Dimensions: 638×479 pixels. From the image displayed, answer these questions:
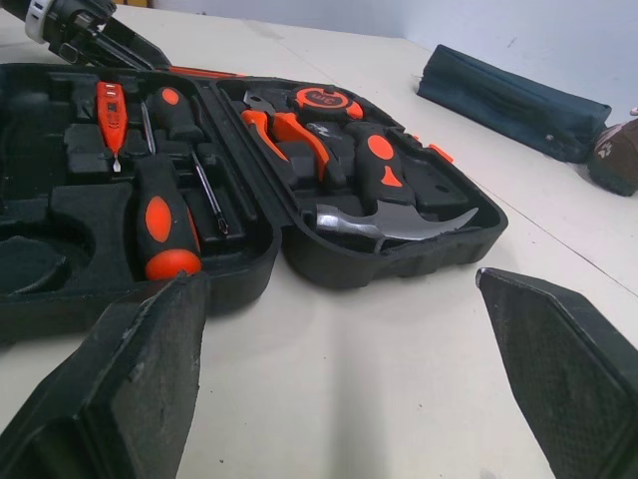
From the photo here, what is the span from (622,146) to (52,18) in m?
0.53

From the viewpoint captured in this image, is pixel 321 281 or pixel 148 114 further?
pixel 148 114

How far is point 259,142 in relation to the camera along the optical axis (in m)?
0.26

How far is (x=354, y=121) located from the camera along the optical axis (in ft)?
1.06

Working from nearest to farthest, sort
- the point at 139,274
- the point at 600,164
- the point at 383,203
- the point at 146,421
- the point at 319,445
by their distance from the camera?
the point at 146,421 < the point at 319,445 < the point at 139,274 < the point at 383,203 < the point at 600,164

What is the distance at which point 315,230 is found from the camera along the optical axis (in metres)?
0.20

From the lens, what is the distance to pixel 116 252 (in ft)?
0.52

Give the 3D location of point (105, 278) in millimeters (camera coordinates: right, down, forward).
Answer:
(-81, 15, 147)

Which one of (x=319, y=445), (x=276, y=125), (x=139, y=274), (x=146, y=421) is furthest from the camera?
(x=276, y=125)

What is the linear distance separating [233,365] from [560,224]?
0.29 meters

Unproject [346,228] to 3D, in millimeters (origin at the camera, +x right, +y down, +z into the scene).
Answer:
(14, -6, 205)

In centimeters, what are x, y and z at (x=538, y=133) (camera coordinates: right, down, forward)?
(26.3, -12.8, 46.2)

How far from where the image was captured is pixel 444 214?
0.25 metres

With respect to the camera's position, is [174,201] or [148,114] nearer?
[174,201]

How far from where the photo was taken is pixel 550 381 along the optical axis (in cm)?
7.1

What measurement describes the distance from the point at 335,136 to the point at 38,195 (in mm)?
193

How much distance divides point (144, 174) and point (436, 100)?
440 millimetres

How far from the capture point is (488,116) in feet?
1.61

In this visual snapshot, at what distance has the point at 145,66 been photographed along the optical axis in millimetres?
341

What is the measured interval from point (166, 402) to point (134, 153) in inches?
7.48

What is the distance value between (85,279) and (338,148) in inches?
7.48

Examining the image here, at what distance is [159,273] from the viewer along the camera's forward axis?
0.518ft

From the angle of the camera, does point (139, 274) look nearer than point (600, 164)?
Yes
